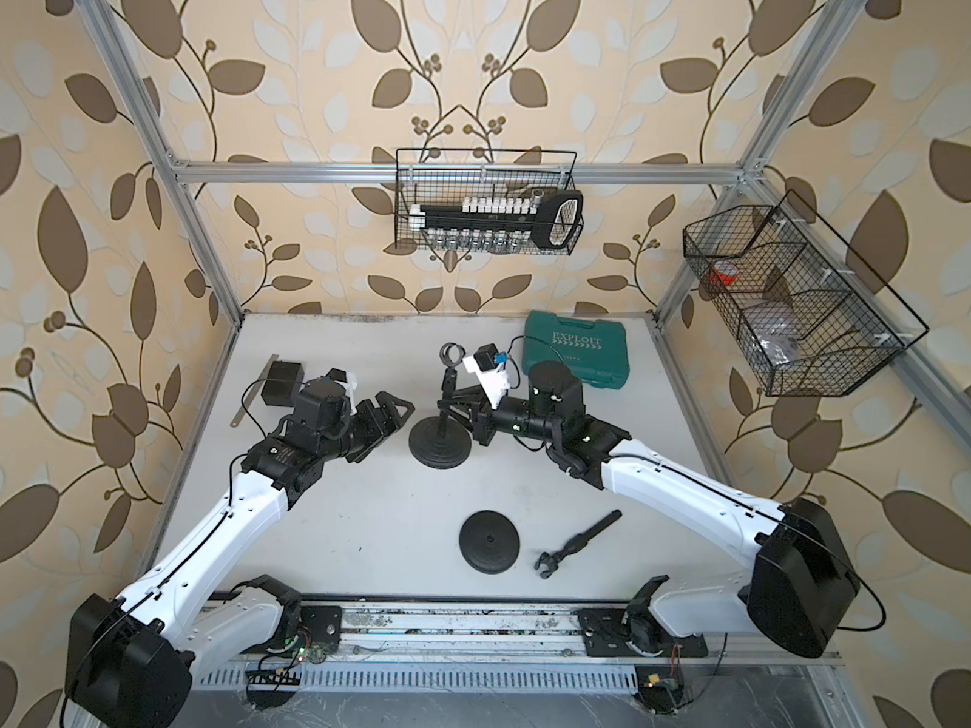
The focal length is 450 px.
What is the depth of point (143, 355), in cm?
87.1
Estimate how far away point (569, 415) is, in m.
0.60
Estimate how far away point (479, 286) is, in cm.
119.5
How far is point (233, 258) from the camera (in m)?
1.13
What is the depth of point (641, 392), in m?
1.08
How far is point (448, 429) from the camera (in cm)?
78.7
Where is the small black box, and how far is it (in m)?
(282, 375), 1.061 m
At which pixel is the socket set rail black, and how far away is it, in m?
(476, 223), 0.860 m
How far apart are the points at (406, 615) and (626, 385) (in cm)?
70.2
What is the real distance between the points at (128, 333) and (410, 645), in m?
0.76
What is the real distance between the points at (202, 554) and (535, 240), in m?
0.76
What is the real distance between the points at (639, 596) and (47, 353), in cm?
95.3
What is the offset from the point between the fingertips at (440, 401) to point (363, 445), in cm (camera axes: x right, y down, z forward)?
-12.0, 6.2, -6.2
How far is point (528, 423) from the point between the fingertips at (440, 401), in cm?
15.4
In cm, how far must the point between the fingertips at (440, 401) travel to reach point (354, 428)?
15.5
